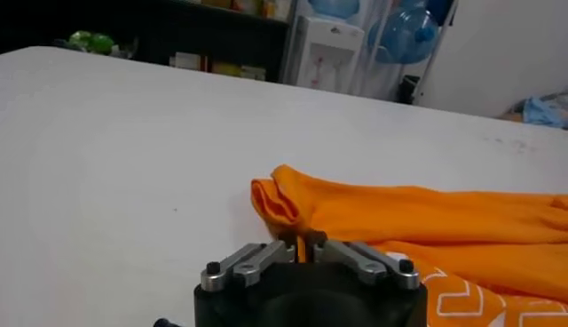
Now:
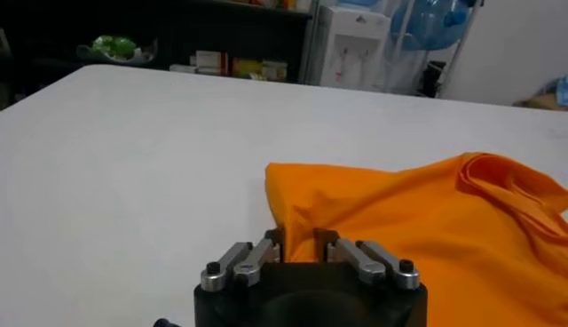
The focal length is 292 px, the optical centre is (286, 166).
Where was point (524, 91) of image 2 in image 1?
[494, 109]
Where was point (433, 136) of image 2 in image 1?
[363, 129]
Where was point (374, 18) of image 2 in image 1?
[348, 29]
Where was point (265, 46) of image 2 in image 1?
[245, 52]
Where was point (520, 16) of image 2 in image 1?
[489, 38]
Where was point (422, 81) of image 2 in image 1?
[398, 94]
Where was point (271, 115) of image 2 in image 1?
[207, 101]
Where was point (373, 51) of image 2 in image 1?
[347, 61]
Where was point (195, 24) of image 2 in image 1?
[176, 26]
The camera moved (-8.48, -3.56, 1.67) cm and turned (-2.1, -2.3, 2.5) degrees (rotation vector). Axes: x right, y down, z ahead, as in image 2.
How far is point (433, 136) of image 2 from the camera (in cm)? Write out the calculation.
Match in image 1: (363, 129)
Lens distortion: small
Corrected for the turn = (363, 129) rotated by (2.1, 2.3, -2.5) degrees = (374, 114)
Parallax in x = 374 - 433 = -59 px
Pixels from centre = 374 - 286 = 88 px
Depth = (focal length * move right - pixels from centre * move ahead) / parallax = (292 * (-8.48) - 88 * 1.67) / (-59) = (-2476.16 - 146.96) / (-59) = -2623.12 / (-59) = 44.5 cm
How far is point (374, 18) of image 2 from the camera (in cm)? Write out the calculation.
Match in image 1: (348, 29)
Lens distortion: small
Corrected for the turn = (348, 29) rotated by (2.1, 2.3, -2.5) degrees = (355, 11)
Parallax in x = 355 - 374 = -19 px
Pixels from centre = 355 - 286 = 69 px
Depth = (focal length * move right - pixels from centre * move ahead) / parallax = (292 * (-8.48) - 69 * 1.67) / (-19) = (-2476.16 - 115.23) / (-19) = -2591.39 / (-19) = 136.4 cm
